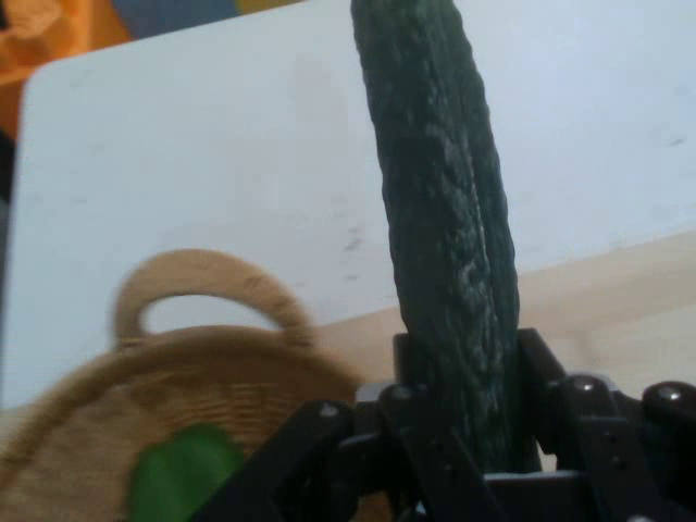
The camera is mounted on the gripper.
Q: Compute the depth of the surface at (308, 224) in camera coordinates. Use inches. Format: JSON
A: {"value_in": 18.7}
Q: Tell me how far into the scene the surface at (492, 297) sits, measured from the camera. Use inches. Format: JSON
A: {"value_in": 6.4}
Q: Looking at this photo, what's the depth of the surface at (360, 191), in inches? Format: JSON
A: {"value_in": 18.9}
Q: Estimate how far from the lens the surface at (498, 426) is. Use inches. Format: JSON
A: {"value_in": 6.2}
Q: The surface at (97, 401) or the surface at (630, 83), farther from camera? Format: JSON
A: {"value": "surface at (630, 83)"}
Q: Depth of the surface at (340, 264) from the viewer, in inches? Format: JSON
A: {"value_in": 17.9}
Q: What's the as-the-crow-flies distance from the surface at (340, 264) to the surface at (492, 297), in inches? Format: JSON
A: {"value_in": 11.6}
